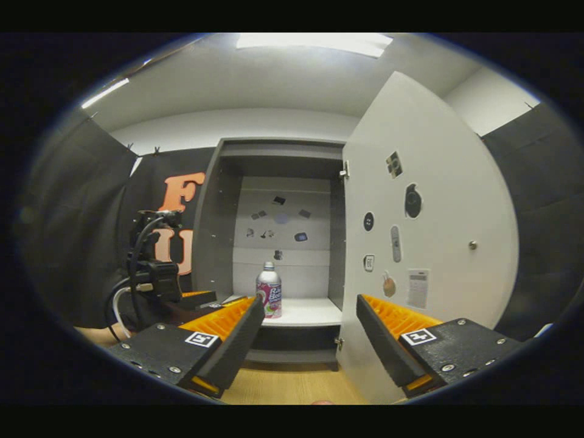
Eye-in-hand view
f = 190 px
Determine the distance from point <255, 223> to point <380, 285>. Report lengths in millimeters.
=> 598 mm.
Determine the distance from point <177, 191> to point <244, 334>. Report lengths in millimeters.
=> 975 mm.
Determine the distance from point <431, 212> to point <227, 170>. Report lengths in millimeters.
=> 605 mm.
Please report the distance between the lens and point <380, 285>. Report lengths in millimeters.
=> 266 mm.
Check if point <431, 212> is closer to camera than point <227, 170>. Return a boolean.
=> True
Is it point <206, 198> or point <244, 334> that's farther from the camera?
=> Point <206, 198>.
